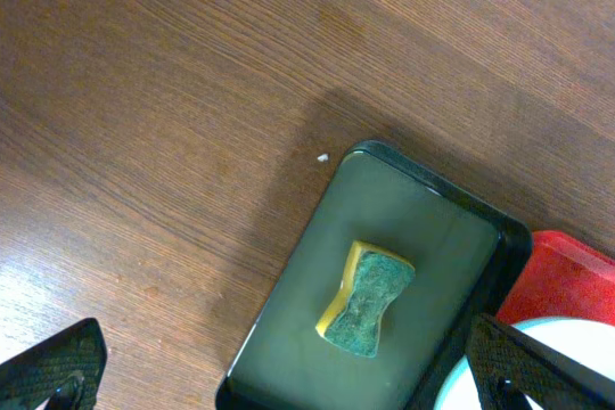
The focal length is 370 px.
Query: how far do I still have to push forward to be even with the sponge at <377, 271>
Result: About 0.194 meters.
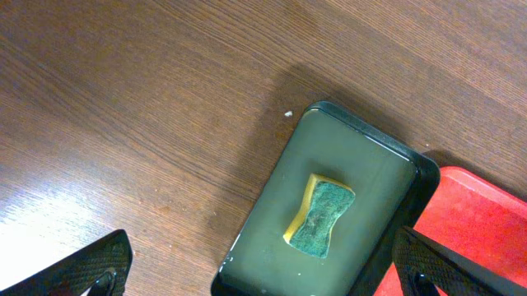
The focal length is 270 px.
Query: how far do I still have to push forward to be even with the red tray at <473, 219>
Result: About 0.219 meters.
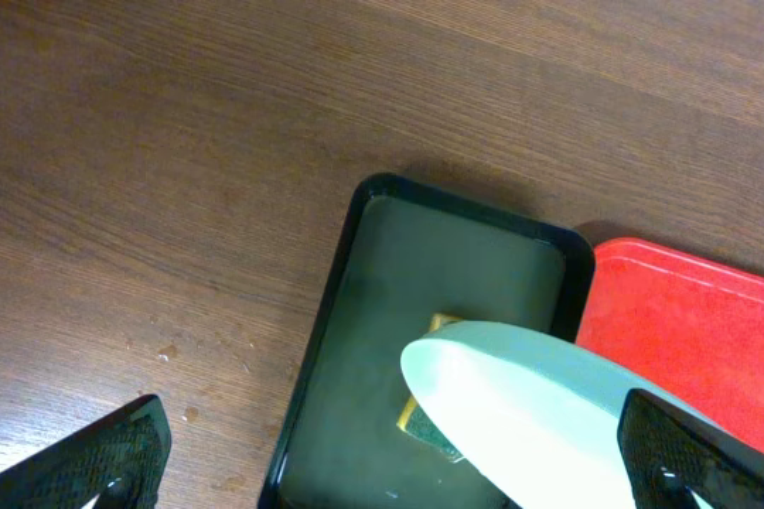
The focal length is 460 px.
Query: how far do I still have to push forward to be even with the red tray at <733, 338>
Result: About 0.244 meters.
